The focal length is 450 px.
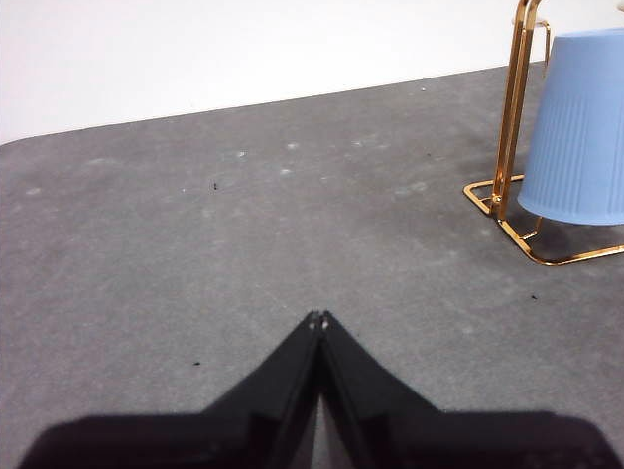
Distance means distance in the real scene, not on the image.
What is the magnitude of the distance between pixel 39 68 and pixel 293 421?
722 mm

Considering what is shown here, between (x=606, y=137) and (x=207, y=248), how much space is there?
29.3cm

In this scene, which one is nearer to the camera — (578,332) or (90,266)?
(578,332)

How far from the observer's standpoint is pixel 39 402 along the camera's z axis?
26.7cm

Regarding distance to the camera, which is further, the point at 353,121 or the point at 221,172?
the point at 353,121

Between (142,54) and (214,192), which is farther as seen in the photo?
(142,54)

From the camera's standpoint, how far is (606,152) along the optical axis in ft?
0.85

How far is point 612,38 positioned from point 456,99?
1.296ft

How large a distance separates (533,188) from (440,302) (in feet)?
0.32

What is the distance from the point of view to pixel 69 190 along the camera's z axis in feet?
1.66

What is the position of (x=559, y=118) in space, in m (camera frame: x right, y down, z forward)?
(0.149, -0.070, 0.272)

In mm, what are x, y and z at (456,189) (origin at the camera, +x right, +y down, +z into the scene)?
(136, -42, 420)

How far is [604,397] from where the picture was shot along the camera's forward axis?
229 mm

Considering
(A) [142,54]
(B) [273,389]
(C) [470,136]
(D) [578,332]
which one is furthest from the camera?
(A) [142,54]

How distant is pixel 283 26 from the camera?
66.2cm

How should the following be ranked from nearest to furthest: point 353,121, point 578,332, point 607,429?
1. point 607,429
2. point 578,332
3. point 353,121

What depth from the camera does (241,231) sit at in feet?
1.31

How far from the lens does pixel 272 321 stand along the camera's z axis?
0.30 metres

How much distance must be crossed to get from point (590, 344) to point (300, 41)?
22.60 inches

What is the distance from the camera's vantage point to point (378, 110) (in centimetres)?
62.1

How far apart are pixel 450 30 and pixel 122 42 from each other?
0.49 meters

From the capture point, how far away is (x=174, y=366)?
27.8 centimetres

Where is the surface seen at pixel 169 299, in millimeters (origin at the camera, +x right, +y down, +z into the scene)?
(-104, 48, 331)
